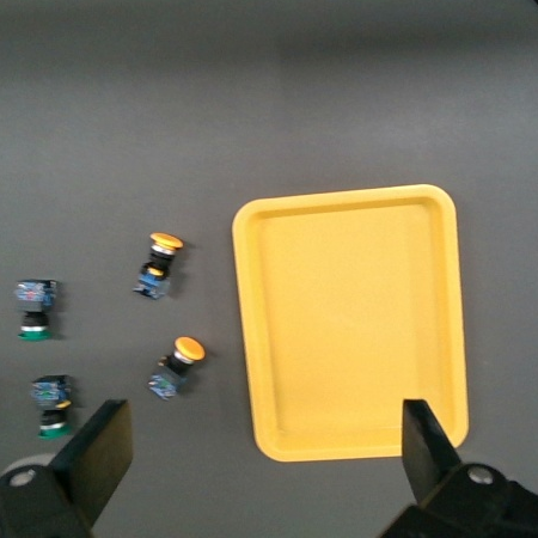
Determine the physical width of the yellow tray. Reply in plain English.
Close to 263 millimetres.
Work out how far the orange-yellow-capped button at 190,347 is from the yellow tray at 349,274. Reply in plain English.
About 224 millimetres.
